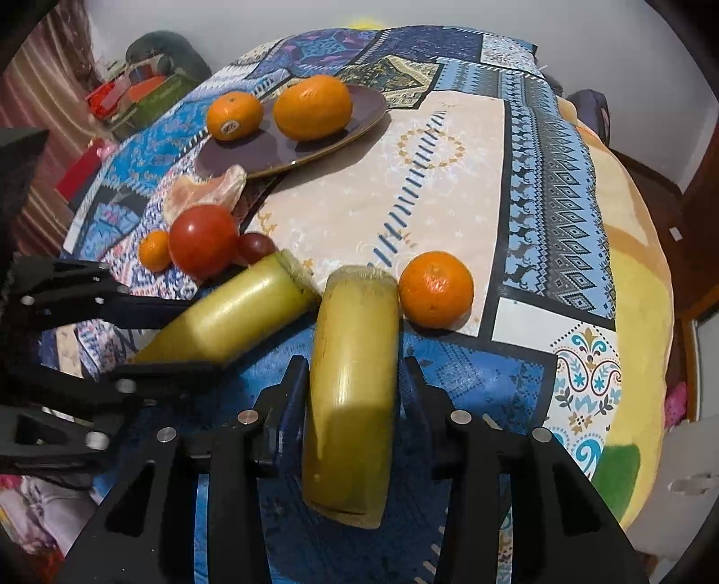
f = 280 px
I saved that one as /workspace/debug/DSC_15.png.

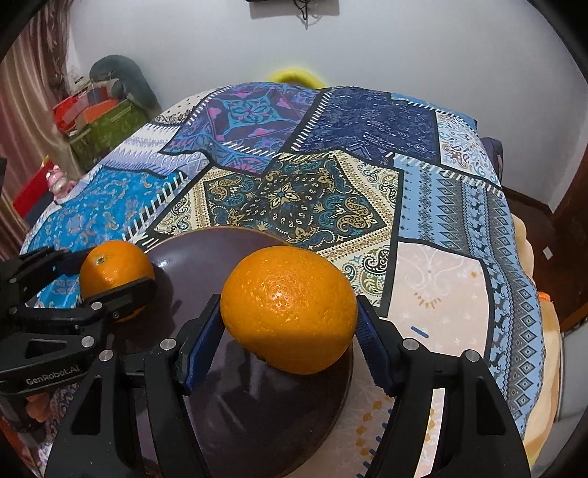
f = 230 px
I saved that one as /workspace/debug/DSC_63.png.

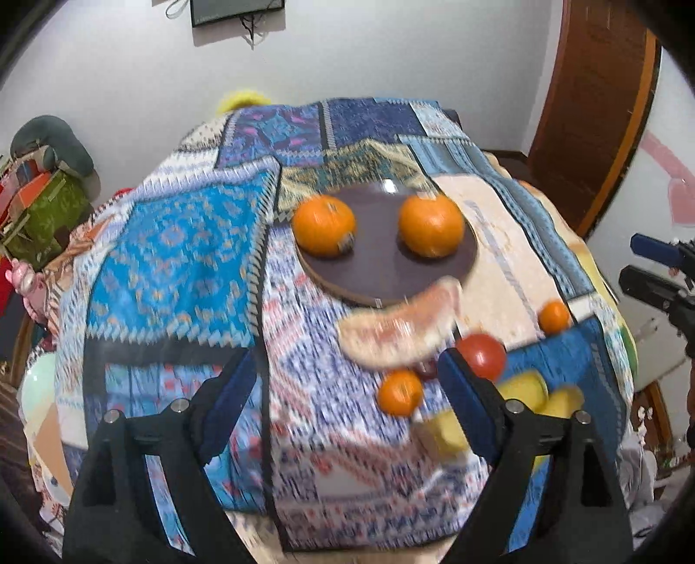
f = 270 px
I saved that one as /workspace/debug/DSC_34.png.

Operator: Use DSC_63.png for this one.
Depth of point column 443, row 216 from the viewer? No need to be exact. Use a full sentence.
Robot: The distance between the lens and point column 443, row 216 is 0.20 m.
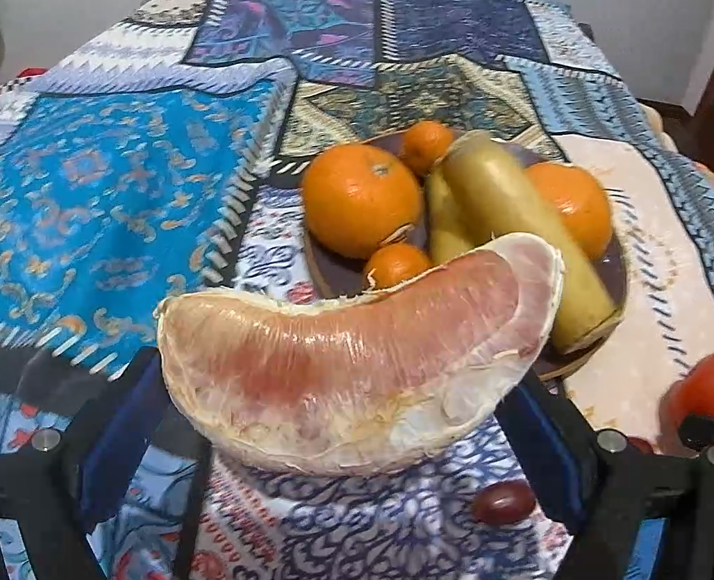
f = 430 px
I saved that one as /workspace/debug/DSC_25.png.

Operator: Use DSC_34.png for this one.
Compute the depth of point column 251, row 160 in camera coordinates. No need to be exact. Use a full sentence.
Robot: By my estimate, point column 251, row 160 is 0.38 m from the camera.
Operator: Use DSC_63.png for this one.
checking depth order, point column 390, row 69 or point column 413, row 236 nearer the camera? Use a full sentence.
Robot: From the camera's viewpoint, the closer of point column 390, row 69 and point column 413, row 236 is point column 413, row 236.
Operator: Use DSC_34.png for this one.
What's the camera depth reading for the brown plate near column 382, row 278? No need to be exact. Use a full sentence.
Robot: The camera is separated from the brown plate near column 382, row 278 by 0.25 m.
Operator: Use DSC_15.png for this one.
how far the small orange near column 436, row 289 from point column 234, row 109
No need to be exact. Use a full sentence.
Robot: Going straight from the small orange near column 436, row 289 to point column 234, row 109 covers 0.26 m.
